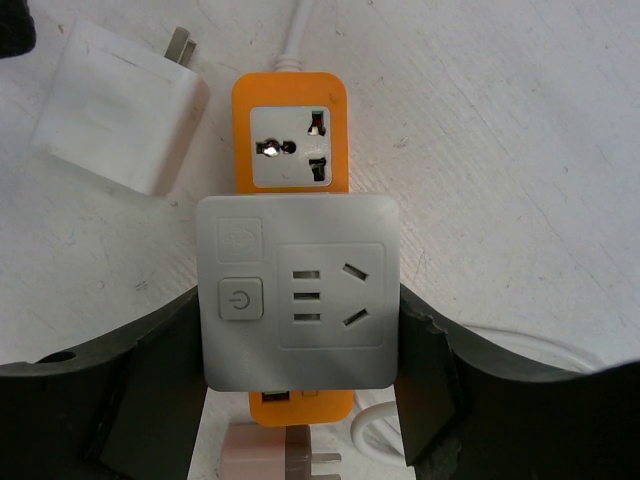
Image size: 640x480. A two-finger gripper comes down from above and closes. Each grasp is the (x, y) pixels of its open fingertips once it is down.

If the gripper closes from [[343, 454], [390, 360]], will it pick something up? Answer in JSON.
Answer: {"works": false, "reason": "slips"}

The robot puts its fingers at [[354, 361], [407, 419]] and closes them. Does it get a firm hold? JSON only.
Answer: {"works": true}

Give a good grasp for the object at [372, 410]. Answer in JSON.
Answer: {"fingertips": [[334, 406], [389, 422]]}

